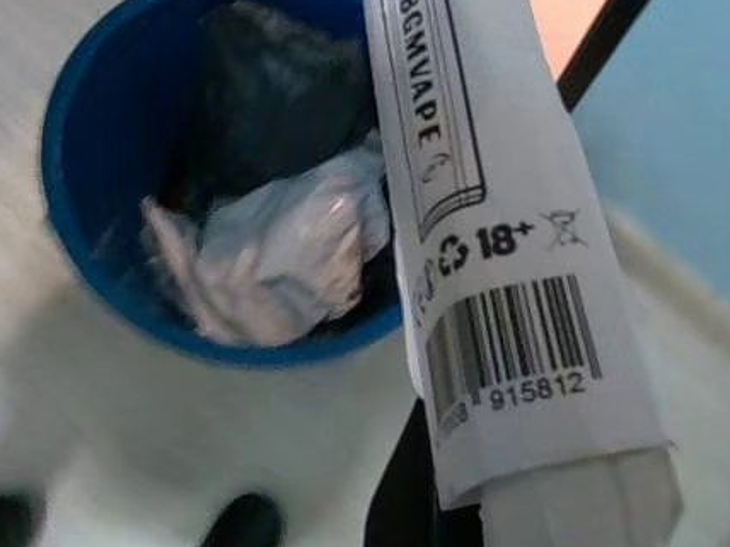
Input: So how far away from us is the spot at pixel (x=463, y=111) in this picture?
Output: 8.0 cm
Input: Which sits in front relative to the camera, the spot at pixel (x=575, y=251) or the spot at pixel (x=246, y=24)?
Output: the spot at pixel (x=575, y=251)
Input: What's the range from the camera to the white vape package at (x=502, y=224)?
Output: 7.0 cm
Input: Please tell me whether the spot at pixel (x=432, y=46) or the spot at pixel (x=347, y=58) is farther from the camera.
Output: the spot at pixel (x=347, y=58)
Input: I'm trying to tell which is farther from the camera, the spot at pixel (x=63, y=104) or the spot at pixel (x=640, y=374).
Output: the spot at pixel (x=63, y=104)
